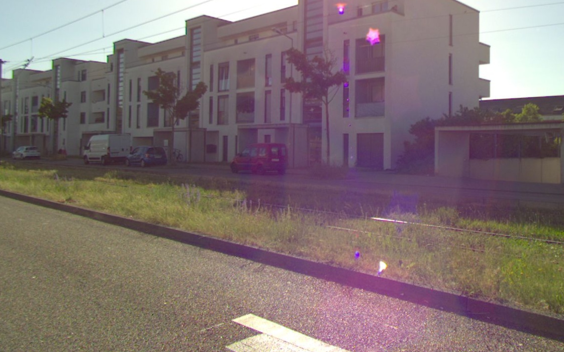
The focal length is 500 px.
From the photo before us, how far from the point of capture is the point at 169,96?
35.5 meters

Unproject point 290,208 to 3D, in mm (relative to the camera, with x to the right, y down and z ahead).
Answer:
(217, 707, 11471)

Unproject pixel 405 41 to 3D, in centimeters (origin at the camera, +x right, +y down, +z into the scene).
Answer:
(796, -846, 3089)

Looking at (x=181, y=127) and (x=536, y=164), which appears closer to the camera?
(x=536, y=164)

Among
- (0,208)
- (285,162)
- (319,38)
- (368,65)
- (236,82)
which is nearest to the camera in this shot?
(0,208)

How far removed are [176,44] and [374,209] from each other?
1760 inches

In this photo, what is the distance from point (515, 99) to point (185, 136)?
54.0m

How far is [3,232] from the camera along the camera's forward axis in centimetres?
840

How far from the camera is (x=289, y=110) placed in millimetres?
37144

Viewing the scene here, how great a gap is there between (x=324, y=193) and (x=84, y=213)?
23.1 feet

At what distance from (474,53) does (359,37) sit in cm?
1151

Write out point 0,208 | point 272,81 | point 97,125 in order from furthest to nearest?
point 97,125 > point 272,81 > point 0,208

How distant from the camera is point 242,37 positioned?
1776 inches

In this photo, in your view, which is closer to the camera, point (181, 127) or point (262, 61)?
point (262, 61)

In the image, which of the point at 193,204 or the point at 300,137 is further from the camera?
the point at 300,137

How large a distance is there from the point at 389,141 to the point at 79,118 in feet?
173

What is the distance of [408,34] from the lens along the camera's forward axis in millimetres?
31153

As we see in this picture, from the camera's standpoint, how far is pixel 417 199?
13.8 m

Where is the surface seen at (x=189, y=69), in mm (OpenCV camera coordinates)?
(-8652, -9887, 47774)

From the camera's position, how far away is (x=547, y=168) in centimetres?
3290

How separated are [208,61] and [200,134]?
23.3ft

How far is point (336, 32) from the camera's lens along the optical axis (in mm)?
33332

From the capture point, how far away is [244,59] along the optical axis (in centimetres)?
4140
